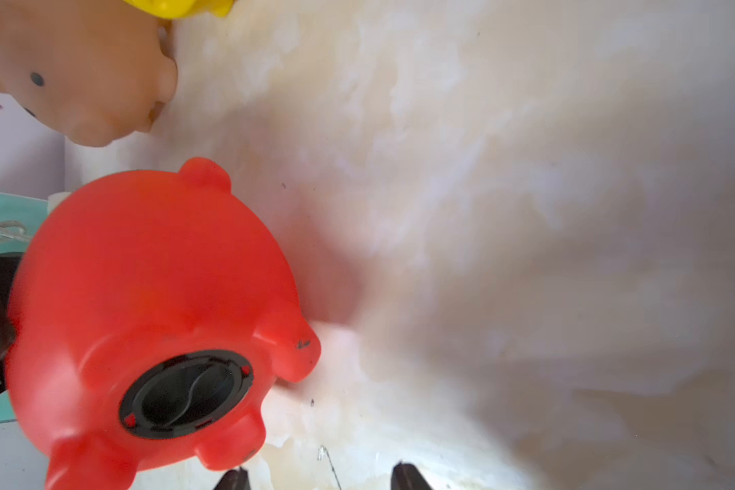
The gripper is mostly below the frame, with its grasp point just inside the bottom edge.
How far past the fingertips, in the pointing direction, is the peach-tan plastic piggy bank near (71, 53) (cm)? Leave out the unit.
18.2
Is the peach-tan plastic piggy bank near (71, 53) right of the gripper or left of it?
left
